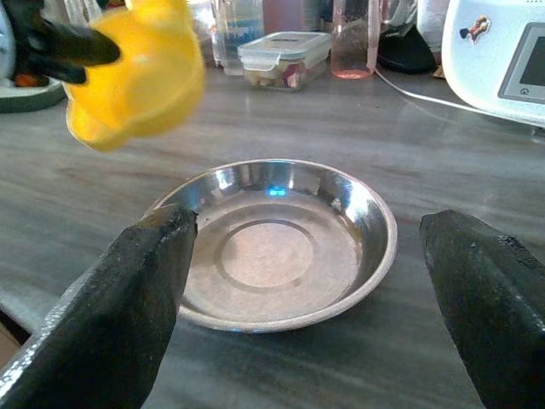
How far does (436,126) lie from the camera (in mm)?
394

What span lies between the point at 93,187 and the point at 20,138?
200mm

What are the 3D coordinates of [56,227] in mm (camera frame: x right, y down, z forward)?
(-174, 23, 280)

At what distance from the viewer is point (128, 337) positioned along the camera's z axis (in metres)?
0.061

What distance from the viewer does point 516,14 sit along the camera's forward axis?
0.368 meters

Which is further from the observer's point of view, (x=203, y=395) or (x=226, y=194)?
(x=226, y=194)

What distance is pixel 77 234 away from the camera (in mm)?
270

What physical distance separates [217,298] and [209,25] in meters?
0.588

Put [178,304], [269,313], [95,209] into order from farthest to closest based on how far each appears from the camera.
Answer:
[95,209] > [269,313] > [178,304]

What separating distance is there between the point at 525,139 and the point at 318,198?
0.256 m

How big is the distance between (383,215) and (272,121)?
0.251m

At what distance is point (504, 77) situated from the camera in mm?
364

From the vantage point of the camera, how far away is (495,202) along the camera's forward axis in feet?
0.895

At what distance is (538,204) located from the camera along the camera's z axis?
0.877 feet

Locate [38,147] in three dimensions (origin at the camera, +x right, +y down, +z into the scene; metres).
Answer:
(-0.279, -0.063, 0.415)

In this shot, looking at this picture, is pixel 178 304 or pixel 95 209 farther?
pixel 95 209

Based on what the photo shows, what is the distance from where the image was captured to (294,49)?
0.496 meters

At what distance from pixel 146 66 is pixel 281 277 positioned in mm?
204

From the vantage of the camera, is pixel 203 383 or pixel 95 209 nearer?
pixel 203 383

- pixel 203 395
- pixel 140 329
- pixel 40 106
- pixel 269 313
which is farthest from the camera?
pixel 40 106

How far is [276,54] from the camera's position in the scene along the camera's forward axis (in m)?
0.485

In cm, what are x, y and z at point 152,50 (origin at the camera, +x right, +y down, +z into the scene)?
(-9.8, -12.4, 28.6)

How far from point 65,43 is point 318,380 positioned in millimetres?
257
